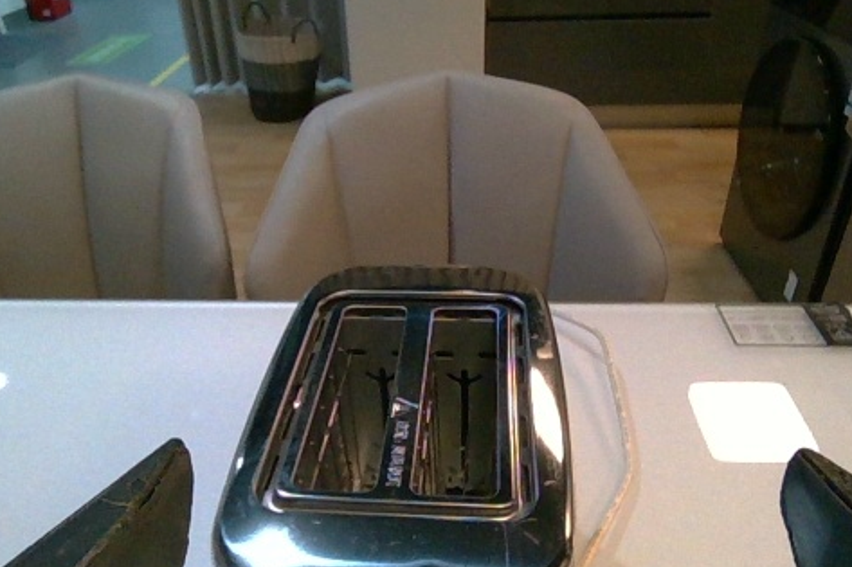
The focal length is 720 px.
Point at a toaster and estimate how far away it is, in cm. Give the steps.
Position in the image: (393, 524)
Opposite edges: (222, 499), (570, 499)
Apparent span = 570 - 222 = 348 px
Physical span ≈ 15.0 cm
Depth = focal length × physical span / apparent span = 720 × 15.0 / 348 = 31.0 cm
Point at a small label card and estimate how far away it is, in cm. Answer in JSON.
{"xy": [753, 323], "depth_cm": 74.6}
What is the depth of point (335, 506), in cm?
30.4
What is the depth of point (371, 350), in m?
0.438
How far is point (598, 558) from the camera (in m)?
0.507
